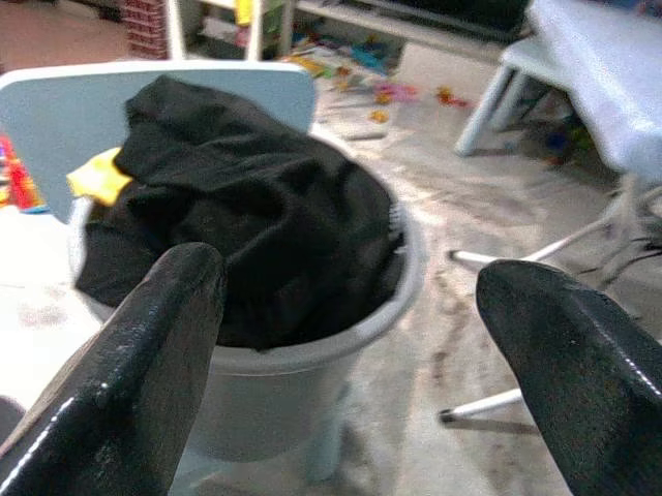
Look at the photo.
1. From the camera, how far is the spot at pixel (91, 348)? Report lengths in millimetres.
62 millimetres.
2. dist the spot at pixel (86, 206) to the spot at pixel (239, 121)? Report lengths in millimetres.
153 millimetres.
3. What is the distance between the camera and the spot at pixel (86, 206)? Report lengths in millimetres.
357 millimetres.
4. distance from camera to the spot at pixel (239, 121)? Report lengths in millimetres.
336 millimetres.
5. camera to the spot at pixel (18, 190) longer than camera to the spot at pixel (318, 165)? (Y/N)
Y.
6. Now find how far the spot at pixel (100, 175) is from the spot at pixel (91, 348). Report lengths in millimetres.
347 millimetres.
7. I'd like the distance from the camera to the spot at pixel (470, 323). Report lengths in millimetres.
1106 millimetres.
